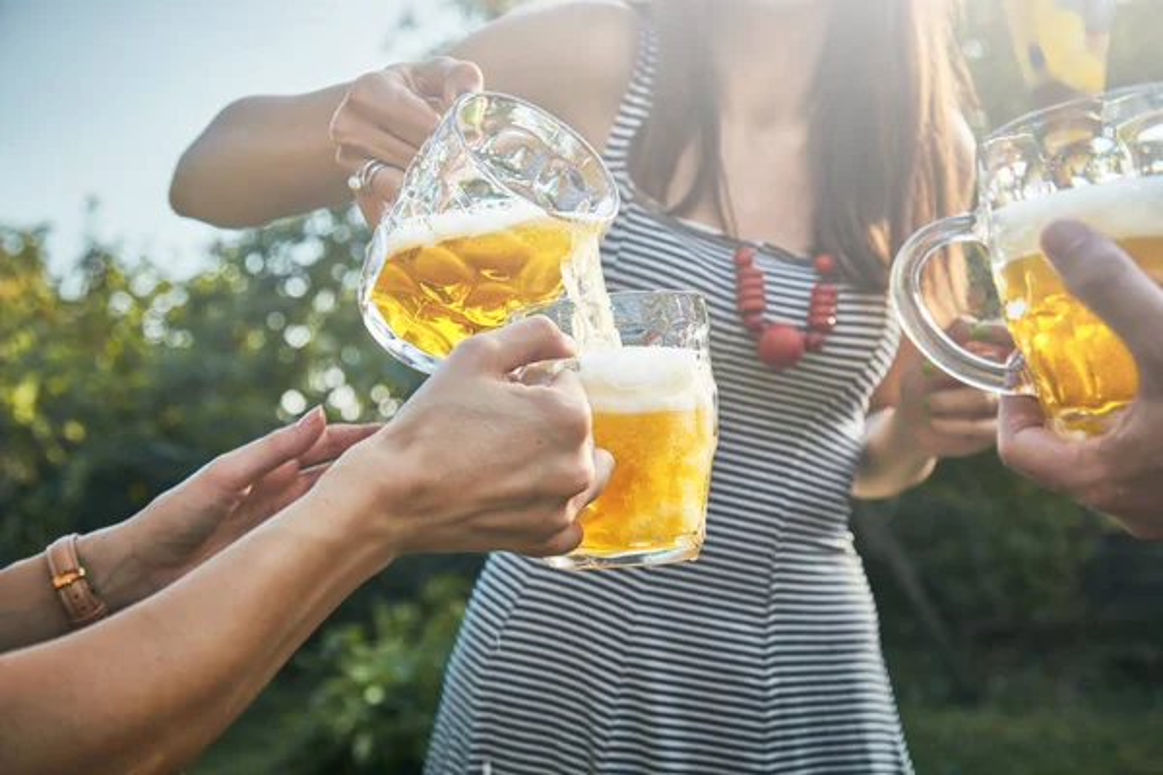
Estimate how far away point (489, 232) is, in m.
0.403
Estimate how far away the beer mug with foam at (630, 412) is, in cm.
40.8
